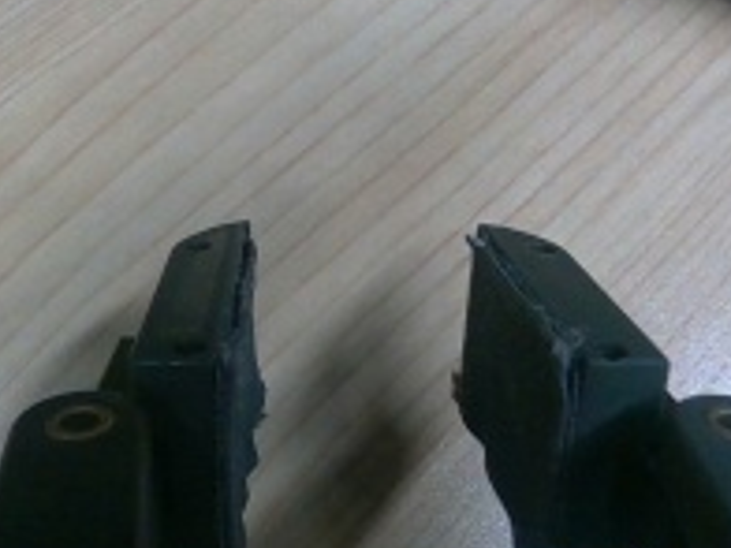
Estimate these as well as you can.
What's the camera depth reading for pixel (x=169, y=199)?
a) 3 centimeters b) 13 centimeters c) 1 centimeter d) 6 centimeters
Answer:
b)
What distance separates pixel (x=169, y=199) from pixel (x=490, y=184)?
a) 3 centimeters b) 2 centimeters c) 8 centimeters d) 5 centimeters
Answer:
d)
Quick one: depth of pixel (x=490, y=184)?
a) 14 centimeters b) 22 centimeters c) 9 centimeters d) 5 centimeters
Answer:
a)
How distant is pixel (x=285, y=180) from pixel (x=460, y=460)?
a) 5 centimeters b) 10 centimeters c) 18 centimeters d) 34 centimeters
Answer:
a)
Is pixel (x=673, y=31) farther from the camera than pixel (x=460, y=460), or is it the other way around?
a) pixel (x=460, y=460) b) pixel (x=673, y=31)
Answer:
b)
